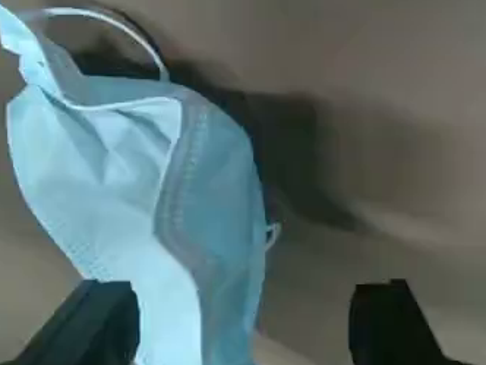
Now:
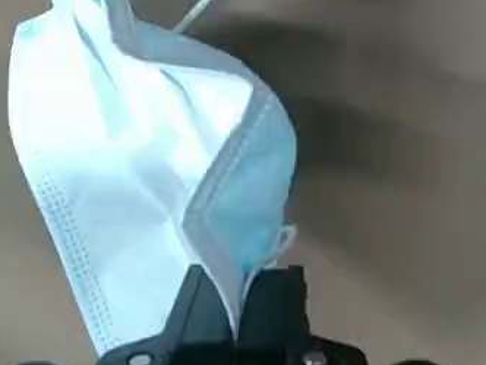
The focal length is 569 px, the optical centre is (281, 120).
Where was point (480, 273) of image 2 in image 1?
[471, 217]
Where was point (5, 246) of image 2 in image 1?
out of view
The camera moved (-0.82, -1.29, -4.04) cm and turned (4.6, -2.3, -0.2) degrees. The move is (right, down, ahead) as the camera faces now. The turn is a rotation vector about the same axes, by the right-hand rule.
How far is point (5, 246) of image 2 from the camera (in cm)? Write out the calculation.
In image 1: out of view, so can't triangulate
Depth by eye: about 34.6 cm
